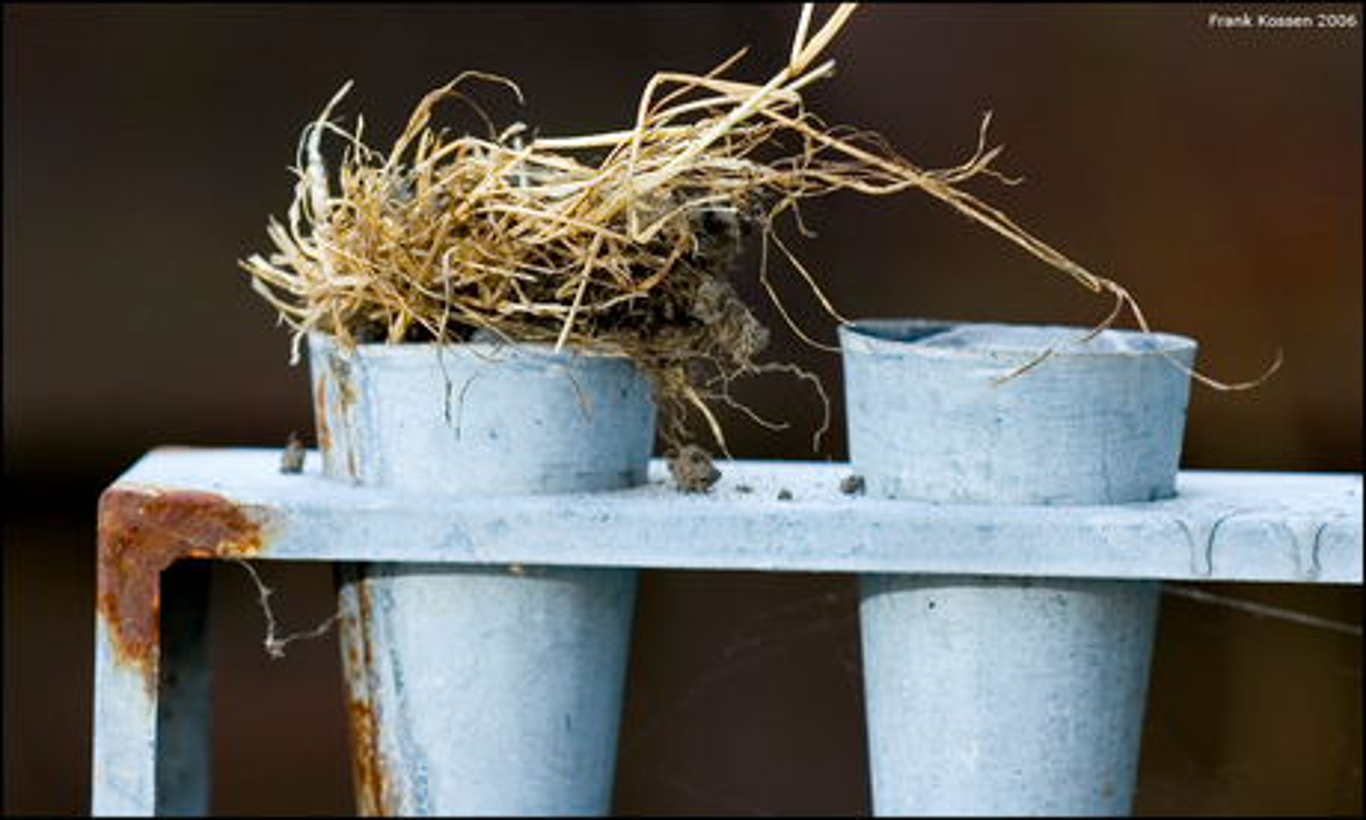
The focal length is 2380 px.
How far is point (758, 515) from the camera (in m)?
0.528
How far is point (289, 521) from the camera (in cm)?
53.3
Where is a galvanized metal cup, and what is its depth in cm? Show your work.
Pixel: (1014, 420)
Opposite edges: (847, 405), (1183, 423)
Size in the image = sqrt((1183 - 847)**2 + (423 - 405)**2) = 336 px
Real size ~ 7.5 cm
Distance = focal length * real size / size in the image = 2380 * 7.5 / 336 = 53.1 cm
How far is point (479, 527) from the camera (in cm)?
52.9
